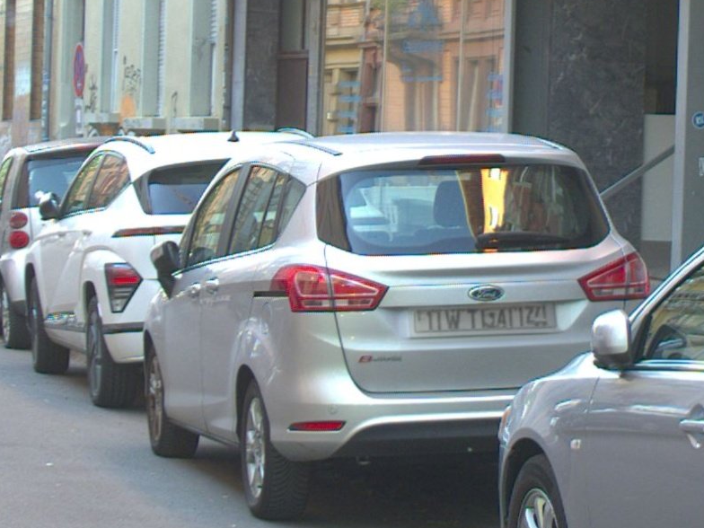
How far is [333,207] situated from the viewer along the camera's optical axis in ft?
41.1

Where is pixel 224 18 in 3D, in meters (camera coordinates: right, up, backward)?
(-1.41, 2.70, -33.95)

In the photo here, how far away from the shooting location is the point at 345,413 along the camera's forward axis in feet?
40.1

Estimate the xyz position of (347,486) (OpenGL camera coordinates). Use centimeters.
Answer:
(-2, -91, -1273)

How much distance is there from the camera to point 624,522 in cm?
875

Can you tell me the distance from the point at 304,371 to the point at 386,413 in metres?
0.44

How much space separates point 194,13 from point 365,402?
23383mm

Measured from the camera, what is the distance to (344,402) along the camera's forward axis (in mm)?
12239

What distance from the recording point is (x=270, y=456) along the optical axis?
510 inches

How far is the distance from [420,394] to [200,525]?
43.2 inches

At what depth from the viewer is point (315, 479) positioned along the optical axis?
1255 centimetres

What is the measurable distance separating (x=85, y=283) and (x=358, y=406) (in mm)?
7356

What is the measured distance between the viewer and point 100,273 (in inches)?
730

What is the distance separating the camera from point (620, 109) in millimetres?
21286

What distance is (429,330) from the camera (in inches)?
484

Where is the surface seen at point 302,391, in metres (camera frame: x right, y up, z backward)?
(-0.20, -0.51, -12.37)
